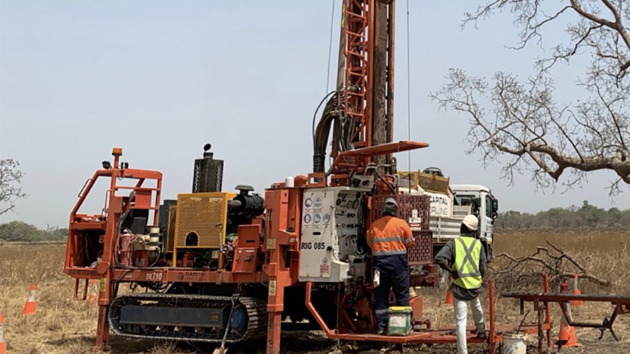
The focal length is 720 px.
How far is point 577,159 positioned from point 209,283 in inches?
417

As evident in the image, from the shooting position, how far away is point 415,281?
1091cm

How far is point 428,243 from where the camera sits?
10750mm

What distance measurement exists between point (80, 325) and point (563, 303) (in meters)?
9.32

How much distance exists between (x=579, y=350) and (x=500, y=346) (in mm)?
1337

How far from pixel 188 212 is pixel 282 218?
190 cm

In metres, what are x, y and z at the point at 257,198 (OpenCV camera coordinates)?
(-0.92, 0.35, 11.56)

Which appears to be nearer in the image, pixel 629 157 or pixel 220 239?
pixel 220 239

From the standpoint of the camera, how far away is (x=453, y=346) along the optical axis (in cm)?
1049

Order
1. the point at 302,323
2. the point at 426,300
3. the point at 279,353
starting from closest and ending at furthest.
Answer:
1. the point at 279,353
2. the point at 302,323
3. the point at 426,300

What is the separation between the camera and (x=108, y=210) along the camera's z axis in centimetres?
1196

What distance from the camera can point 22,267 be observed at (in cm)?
2600

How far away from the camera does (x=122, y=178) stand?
40.3 feet

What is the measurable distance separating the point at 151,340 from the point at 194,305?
80.0 inches

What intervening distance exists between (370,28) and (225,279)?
15.3ft

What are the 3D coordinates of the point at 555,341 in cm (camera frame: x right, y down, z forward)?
(332, 229, 991)

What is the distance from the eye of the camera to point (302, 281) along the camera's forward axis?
1034 cm

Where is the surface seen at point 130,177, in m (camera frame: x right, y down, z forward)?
(-3.19, 0.01, 12.41)

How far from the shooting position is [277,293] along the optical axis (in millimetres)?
10156

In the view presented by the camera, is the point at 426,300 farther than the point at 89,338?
Yes

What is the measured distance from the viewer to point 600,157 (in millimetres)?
17469

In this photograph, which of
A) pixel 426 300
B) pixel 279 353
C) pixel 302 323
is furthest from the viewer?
pixel 426 300
